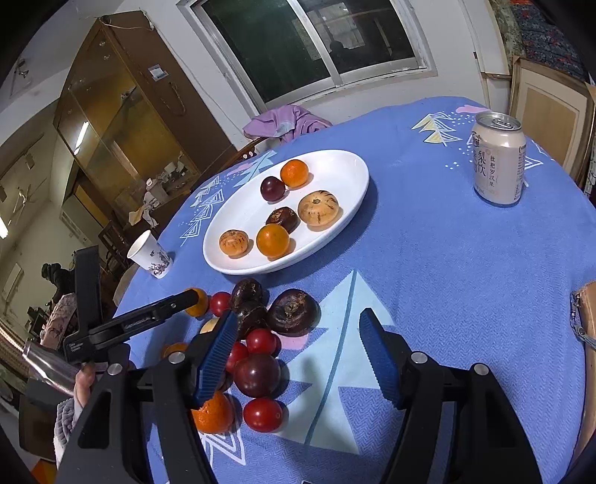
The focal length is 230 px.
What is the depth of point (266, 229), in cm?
25.2
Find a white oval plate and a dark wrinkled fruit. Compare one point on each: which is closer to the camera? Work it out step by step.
White oval plate: pixel (338, 172), depth ≈ 33.0 cm
Dark wrinkled fruit: pixel (284, 216), depth ≈ 28.6 cm
Comparison: 28.6 < 33.0
Answer: dark wrinkled fruit
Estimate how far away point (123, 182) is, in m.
1.393
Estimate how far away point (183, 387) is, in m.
0.063
